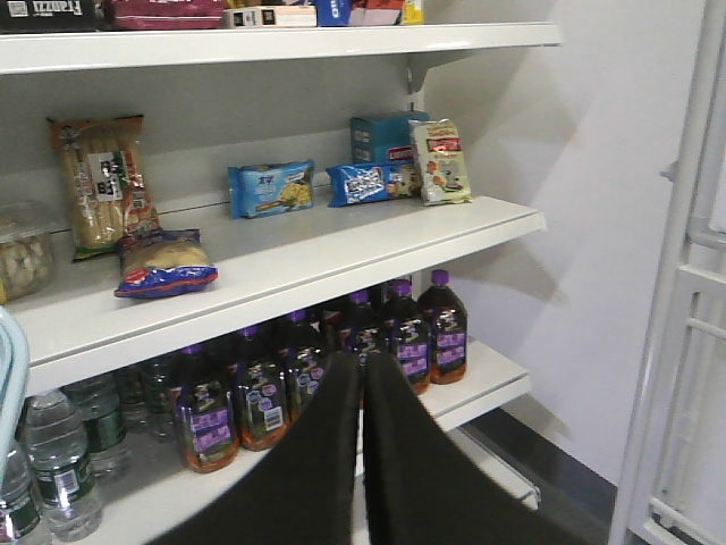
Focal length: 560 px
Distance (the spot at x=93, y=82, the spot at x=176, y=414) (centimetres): 49.3
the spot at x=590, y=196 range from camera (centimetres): 107.1
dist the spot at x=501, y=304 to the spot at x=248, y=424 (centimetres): 73.5
